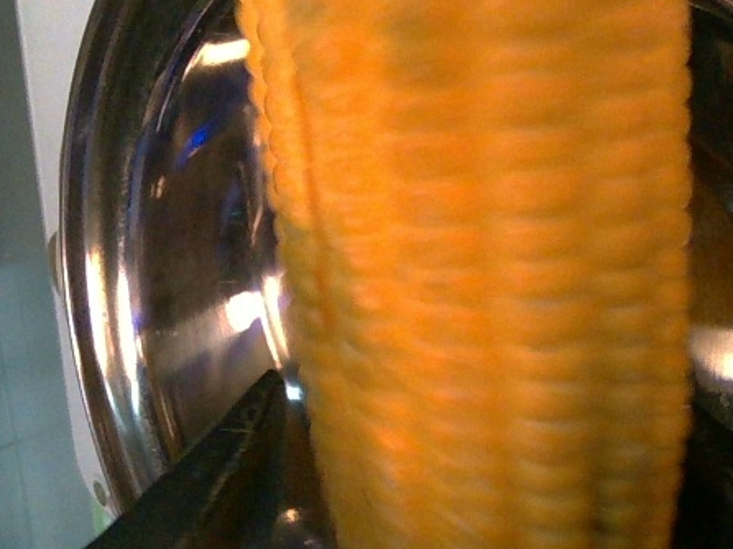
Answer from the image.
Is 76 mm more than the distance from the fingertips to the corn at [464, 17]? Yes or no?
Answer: yes
